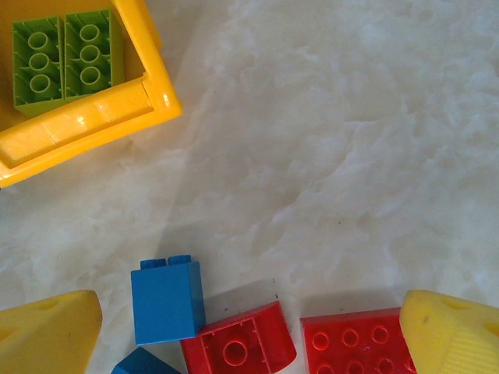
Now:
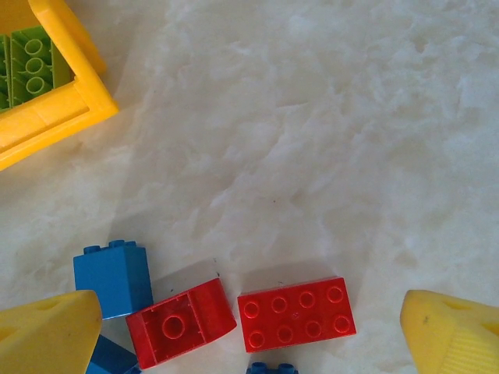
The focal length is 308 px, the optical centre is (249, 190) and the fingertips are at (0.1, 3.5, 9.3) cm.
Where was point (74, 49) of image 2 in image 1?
[150, 43]
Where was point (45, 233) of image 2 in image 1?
[89, 236]
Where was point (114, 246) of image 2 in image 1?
[175, 263]
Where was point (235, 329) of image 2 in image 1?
[297, 357]
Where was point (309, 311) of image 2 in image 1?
[381, 347]
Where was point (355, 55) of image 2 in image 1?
[431, 74]
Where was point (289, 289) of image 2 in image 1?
[360, 321]
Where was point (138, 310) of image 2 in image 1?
[198, 333]
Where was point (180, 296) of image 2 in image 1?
[244, 321]
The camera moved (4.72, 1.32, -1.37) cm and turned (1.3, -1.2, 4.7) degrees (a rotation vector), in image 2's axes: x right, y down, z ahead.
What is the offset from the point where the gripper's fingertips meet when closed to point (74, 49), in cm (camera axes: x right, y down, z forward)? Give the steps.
Match in image 1: (150, 43)
Lens distortion: small
Corrected for the turn = (150, 43) rotated by (-1.3, 1.2, -4.7) degrees = (147, 61)
Shift in x = 147 - 74 = 73 px
Pixels from centre = 147 - 249 = -102 px
Depth = (focal length * move right - pixels from centre * move ahead) / shift = (308 * 4.72 - (-102) * (-1.37)) / 73 = (1453.76 - 139.74) / 73 = 1314.02 / 73 = 18.0 cm
Right of the camera: about -10.4 cm
Down from the camera: about -8.3 cm
Offset = (right, down, depth) - fingertips = (-10.4, -8.3, 18.0) - (0.1, 3.5, 9.3) = (-10.5, -11.8, 8.7) cm
Between the fingers? no
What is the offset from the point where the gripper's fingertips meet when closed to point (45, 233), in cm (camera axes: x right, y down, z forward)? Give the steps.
Match in image 1: (89, 236)
Lens distortion: small
Corrected for the turn = (89, 236) rotated by (-1.3, 1.2, -4.7) degrees = (101, 255)
Shift in x = 101 - 45 = 56 px
Pixels from centre = 101 - 249 = -148 px
Depth = (focal length * move right - pixels from centre * move ahead) / shift = (308 * 4.72 - (-148) * (-1.37)) / 56 = (1453.76 - 202.76) / 56 = 1251 / 56 = 22.3 cm
Right of the camera: about -15.0 cm
Down from the camera: about 3.2 cm
Offset = (right, down, depth) - fingertips = (-15.0, 3.2, 22.3) - (0.1, 3.5, 9.3) = (-15.1, -0.3, 13.0) cm
Between the fingers? no
